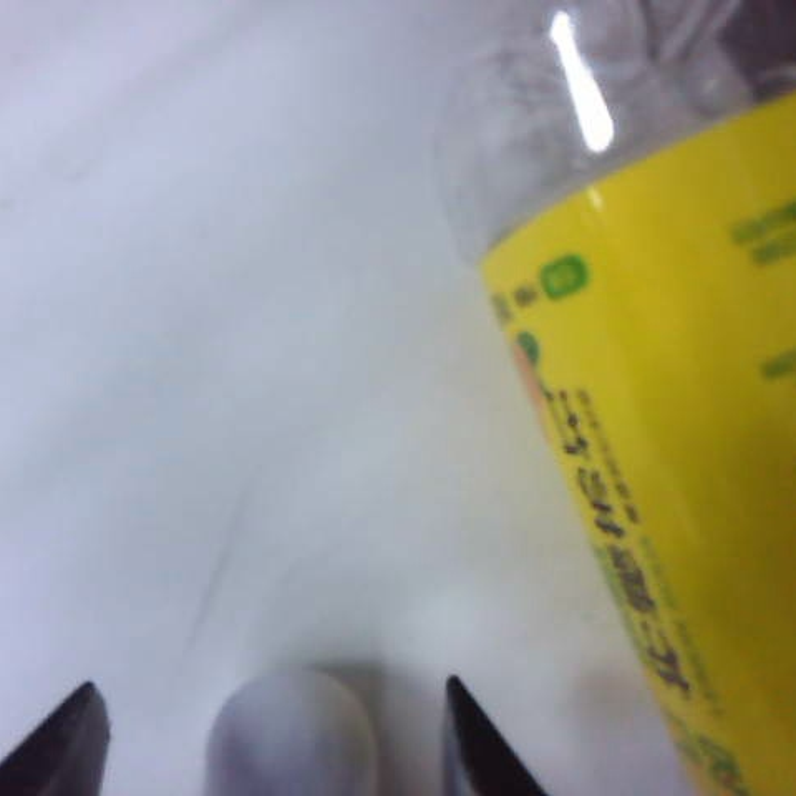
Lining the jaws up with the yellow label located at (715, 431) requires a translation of 4.7cm right and 3.6cm up.
